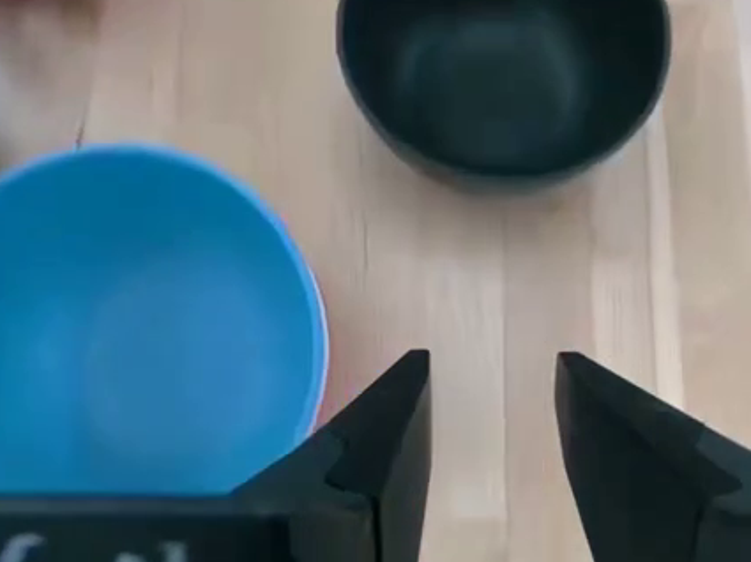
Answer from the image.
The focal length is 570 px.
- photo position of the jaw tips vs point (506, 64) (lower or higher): Lower
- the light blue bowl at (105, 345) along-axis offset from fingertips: 15 cm
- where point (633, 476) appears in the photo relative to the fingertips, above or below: Below
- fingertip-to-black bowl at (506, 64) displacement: Right by 3 cm / up by 6 cm / forward by 25 cm
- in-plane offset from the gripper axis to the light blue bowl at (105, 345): Left by 16 cm / down by 6 cm
